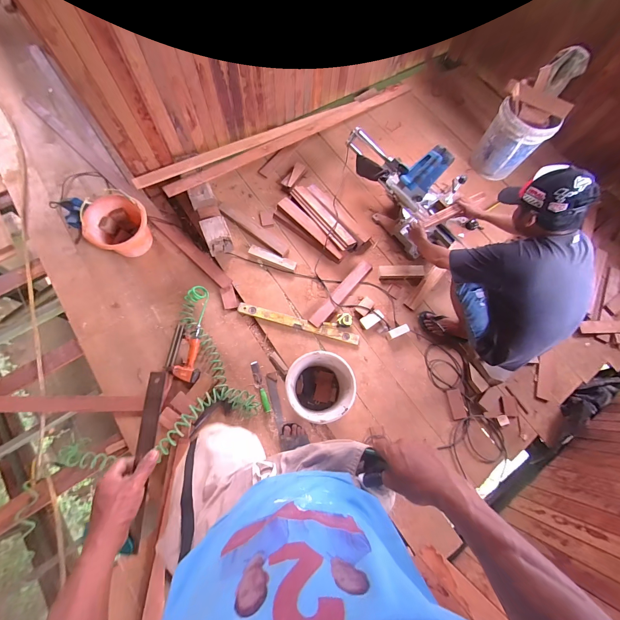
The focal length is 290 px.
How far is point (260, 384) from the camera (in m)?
1.37
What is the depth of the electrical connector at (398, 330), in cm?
144.8
